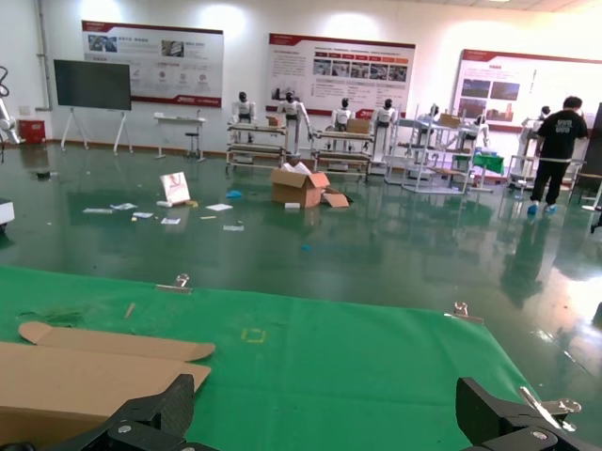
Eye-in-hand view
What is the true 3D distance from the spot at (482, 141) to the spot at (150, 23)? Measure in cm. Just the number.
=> 687.4
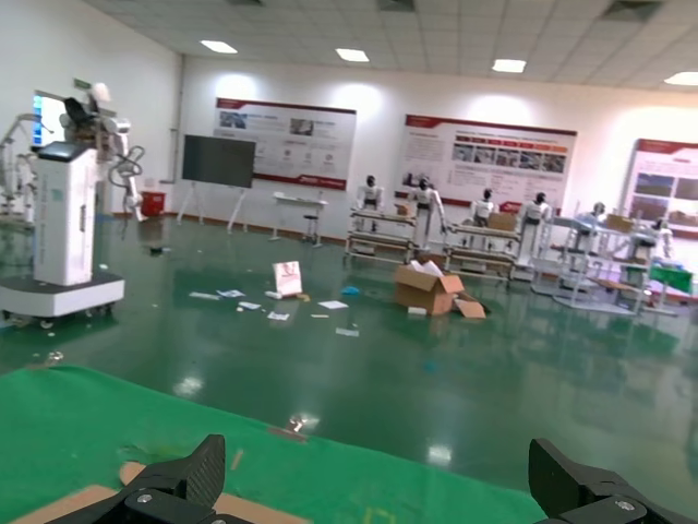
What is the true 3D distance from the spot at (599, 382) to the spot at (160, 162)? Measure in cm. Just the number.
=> 823.6
